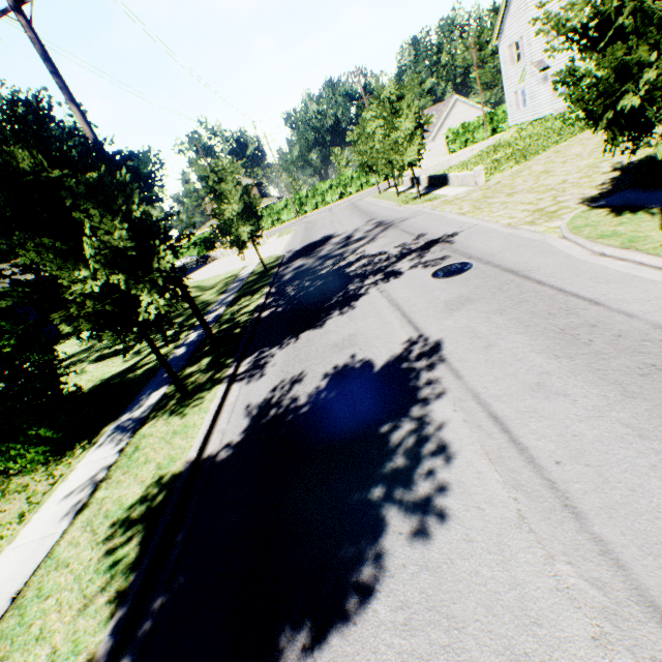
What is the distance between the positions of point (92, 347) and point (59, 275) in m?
12.7

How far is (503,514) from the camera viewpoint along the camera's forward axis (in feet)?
10.6

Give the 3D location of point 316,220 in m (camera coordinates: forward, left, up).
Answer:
(37.53, 1.70, 12.49)

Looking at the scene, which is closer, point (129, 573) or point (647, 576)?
point (647, 576)

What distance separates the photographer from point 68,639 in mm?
3676

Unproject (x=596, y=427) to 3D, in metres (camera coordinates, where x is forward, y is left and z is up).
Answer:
(3.66, -2.94, -1.07)

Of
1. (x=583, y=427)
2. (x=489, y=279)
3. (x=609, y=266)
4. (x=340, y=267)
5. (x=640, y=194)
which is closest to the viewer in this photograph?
(x=583, y=427)

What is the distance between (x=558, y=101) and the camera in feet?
83.4

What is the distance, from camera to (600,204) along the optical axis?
9.21 metres

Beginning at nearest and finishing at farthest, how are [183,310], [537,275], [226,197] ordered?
1. [537,275]
2. [226,197]
3. [183,310]

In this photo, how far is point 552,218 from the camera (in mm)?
9750

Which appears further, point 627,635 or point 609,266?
point 609,266

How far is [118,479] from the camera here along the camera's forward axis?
20.1 ft

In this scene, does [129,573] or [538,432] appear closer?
[538,432]

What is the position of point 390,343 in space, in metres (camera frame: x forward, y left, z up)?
(6.96, -1.25, -0.27)

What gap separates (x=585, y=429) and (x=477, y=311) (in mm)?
3450

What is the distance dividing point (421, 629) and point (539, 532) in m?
1.34

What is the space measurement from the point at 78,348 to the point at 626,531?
21008 mm

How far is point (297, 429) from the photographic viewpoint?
561 centimetres

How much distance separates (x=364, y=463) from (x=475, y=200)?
1528 cm

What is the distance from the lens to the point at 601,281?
241 inches

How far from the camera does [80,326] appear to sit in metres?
6.97

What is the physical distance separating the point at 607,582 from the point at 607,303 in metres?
4.53
